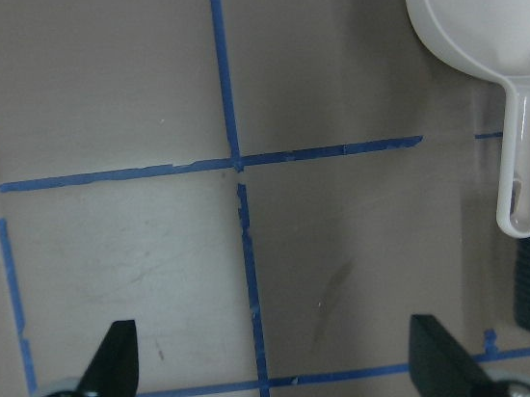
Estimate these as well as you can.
(1) What planar nudge makes the fingers point straight at the handle at (519, 170) in centimeters? Round it. Answer in a sentence.
Solution: Centering the claw on the handle at (519, 170) means moving it 22 centimeters right and 3 centimeters up.
(2) how much further forward from the jaw tips to the handle at (519, 170)
(in centimeters) Round it. Answer in a sentence.
Solution: In the gripper's forward direction, the gap from the tips to the handle at (519, 170) measures 22 centimeters.
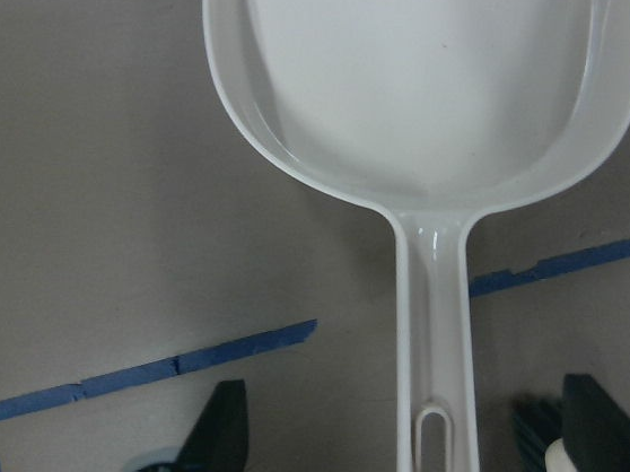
(3) What planar nudge makes the fingers point straight at the white dustpan at (439, 87) in centimeters? Round it. Answer in a sentence.
Solution: Centering the claw on the white dustpan at (439, 87) means moving it 3 centimeters right and 11 centimeters up.
(4) how much further forward from the jaw tips to the handle at (437, 399)
(in centimeters) Round it. Answer in a sentence.
Solution: In the gripper's forward direction, the gap from the tips to the handle at (437, 399) measures 4 centimeters.
